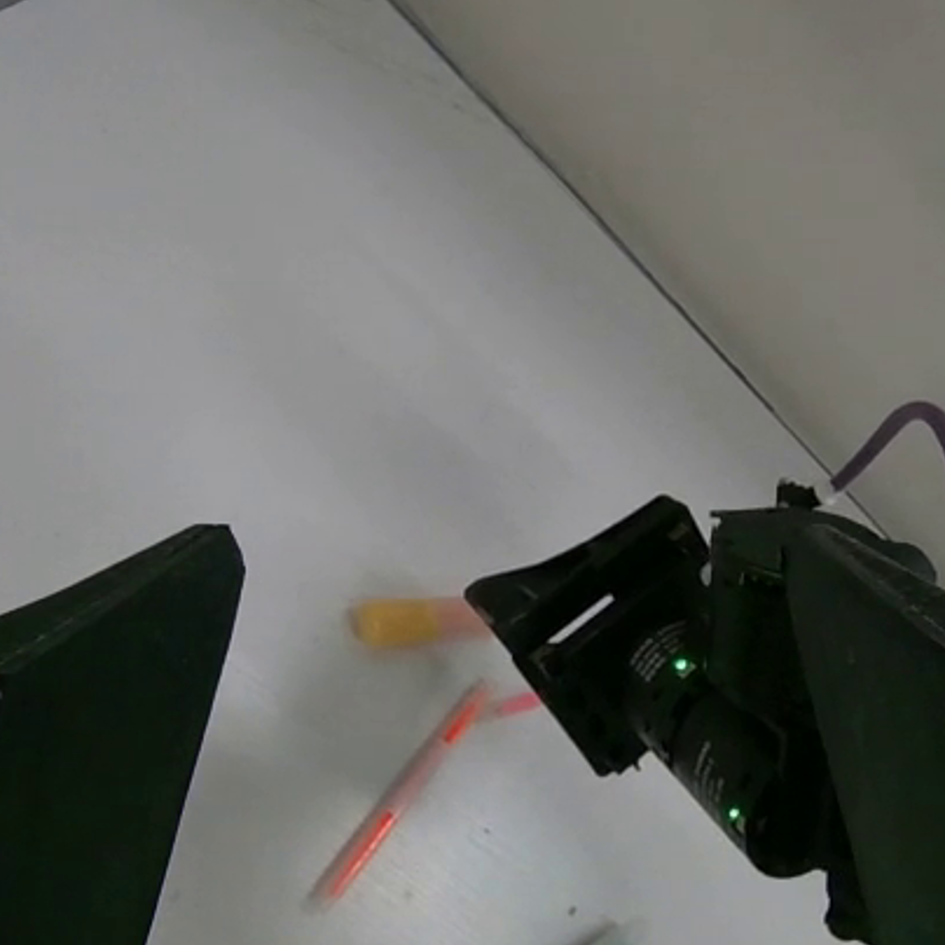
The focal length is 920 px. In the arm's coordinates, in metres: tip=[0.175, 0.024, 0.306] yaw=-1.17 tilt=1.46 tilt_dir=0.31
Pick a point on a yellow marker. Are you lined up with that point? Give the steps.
Yellow marker: at (387, 623)
Spot straight below the gripper: (29, 794)
Offset right in the image ≈ 0.148 m
Offset up in the image ≈ 0.100 m
Image right, in the arm's axes = (cos(yaw), sin(yaw)) = (cos(-1.17), sin(-1.17)) = (0.390, -0.921)
Image up, in the arm's axes = (-sin(yaw), cos(yaw)) = (0.921, 0.390)
Move = offset right * image right + offset up * image up = 0.148 * (0.390, -0.921) + 0.100 * (0.921, 0.390) = (0.150, -0.097) m
New position = tip + move = (0.175, 0.024) + (0.150, -0.097) = (0.325, -0.073) m
Distance to move = sqrt(0.150^2 + (-0.097)^2) = 0.179 m
Lined up (within 0.02 m)? 0.179 >= 0.02, so no
